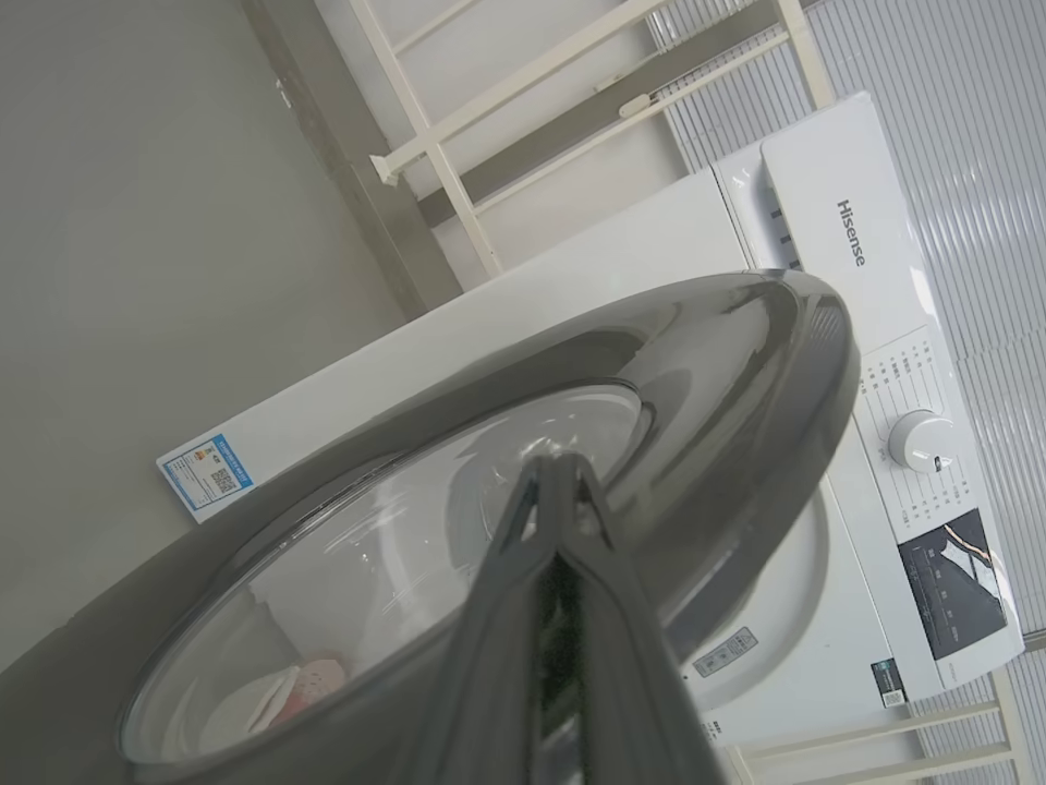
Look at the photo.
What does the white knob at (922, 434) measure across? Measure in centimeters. about 5.4 centimeters
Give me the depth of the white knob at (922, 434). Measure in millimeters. about 454 millimeters
